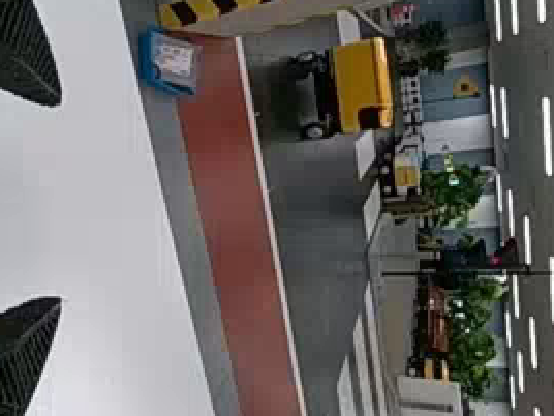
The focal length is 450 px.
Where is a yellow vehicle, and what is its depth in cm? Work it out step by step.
Position in the image: (350, 69)
Opposite edges: (336, 49), (350, 132)
Apparent size = sqrt((350 - 336)^2 + (132 - 49)^2) = 84 px
Physical size ≈ 69.1 cm
Depth = focal length * physical size / apparent size = 450 * 69.1 / 84 = 370.2 cm
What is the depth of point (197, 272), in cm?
210.6
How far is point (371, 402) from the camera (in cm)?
562.5
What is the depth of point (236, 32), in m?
2.472
